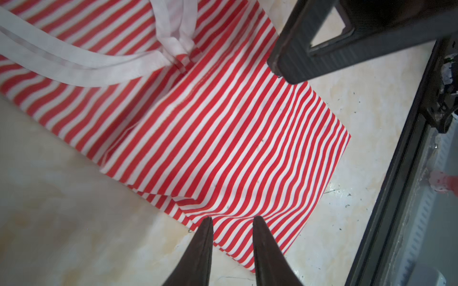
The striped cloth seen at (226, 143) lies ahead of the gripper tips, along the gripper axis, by 7 cm.
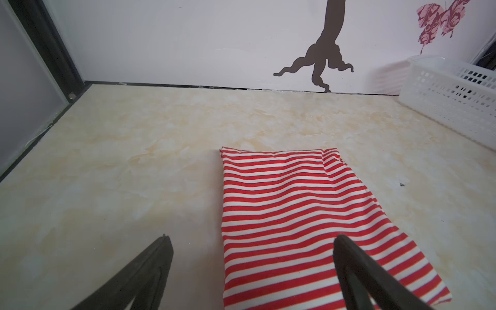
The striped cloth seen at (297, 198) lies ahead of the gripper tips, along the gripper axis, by 11 cm.
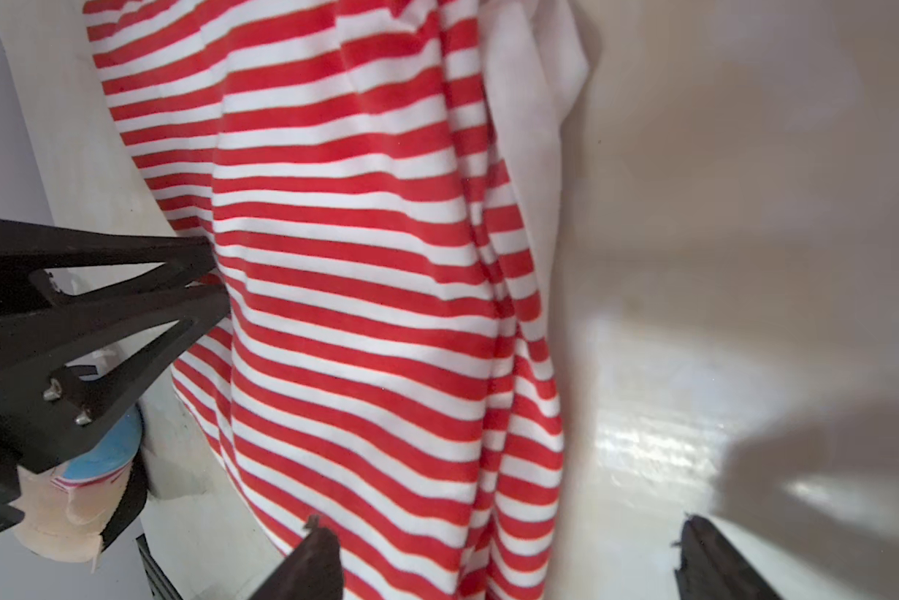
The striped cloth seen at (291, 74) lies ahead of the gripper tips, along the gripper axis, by 8 cm.
